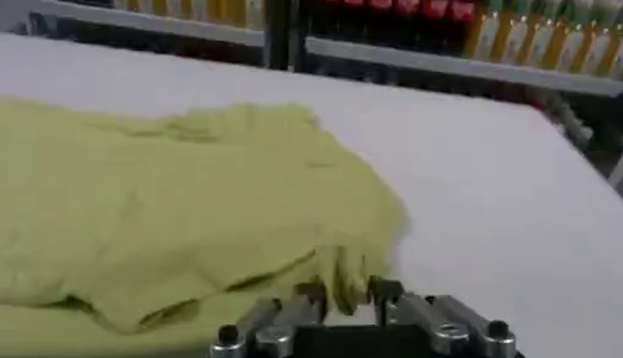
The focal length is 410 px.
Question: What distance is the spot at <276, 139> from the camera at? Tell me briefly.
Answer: Roughly 46.5 cm from the viewpoint.

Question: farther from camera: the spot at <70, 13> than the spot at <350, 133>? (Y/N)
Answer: Y

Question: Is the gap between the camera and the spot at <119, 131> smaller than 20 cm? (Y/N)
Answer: N

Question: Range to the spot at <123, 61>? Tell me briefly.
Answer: Roughly 65.2 cm.

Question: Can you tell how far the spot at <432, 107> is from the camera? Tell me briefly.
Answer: The camera is 61.8 cm from the spot at <432, 107>.

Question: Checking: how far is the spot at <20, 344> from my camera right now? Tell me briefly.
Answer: Somewhere near 23.6 cm.

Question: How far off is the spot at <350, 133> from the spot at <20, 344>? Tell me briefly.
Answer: Around 38.3 cm, point to point.

